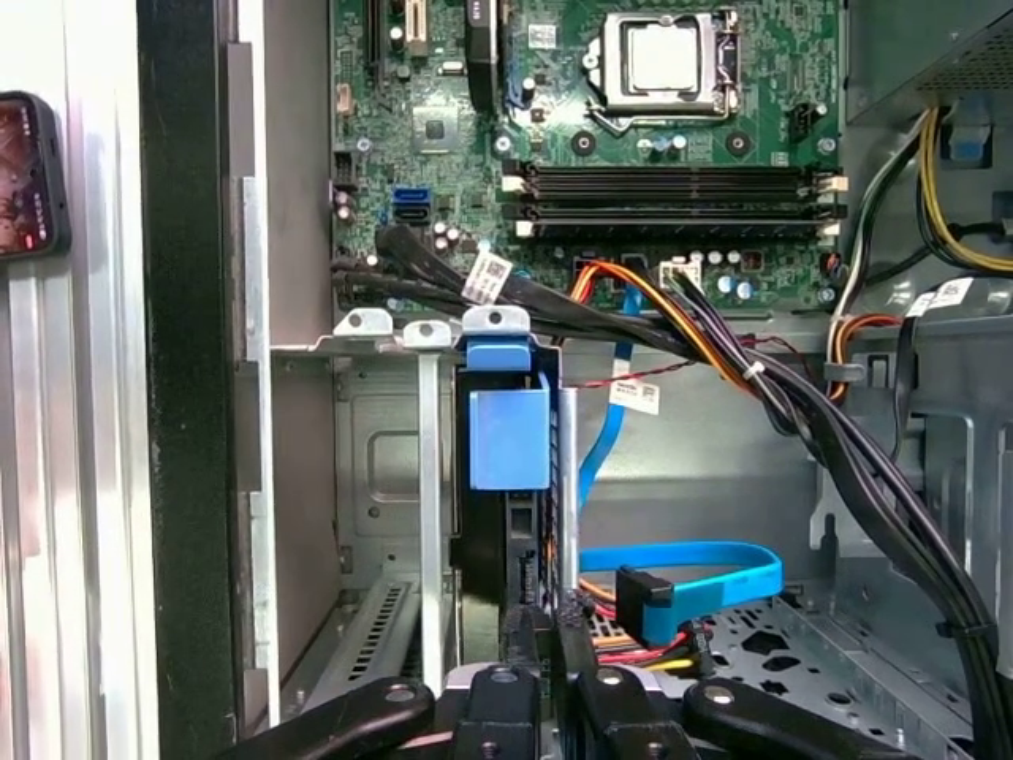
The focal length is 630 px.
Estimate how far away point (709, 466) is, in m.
0.32
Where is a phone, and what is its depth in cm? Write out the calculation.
Location: (34, 193)
Endpoints: (34, 97), (34, 255)
Size in pixels = 255 - 97 = 158 px
Actual size ≈ 7.5 cm
Distance = focal length * actual size / size in pixels = 630 * 7.5 / 158 = 29.9 cm
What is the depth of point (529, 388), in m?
0.17
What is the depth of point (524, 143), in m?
0.30
